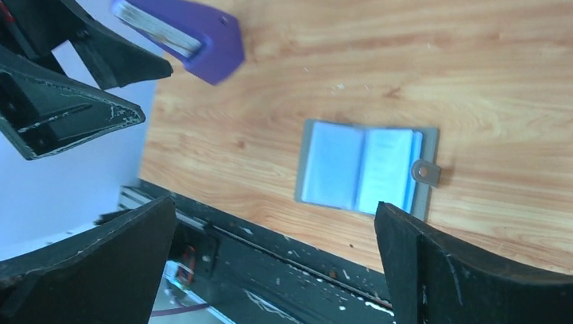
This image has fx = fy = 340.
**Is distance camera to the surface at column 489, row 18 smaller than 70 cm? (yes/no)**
Yes.

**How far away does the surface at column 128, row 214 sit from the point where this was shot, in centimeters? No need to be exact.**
12 cm.

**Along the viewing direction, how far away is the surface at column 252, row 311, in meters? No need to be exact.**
0.49 m.

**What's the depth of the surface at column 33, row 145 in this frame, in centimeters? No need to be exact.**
24 cm.

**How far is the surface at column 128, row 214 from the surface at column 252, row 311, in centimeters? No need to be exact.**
42 cm.

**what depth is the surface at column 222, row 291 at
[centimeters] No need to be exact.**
54 cm.

